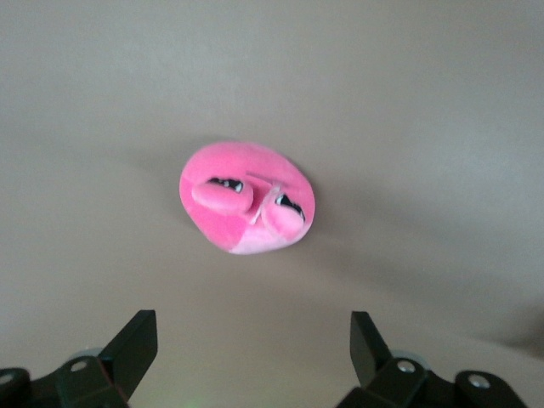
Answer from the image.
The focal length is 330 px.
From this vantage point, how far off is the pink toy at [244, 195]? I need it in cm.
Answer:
33.0 centimetres
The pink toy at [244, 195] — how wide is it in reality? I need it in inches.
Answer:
7.0 inches
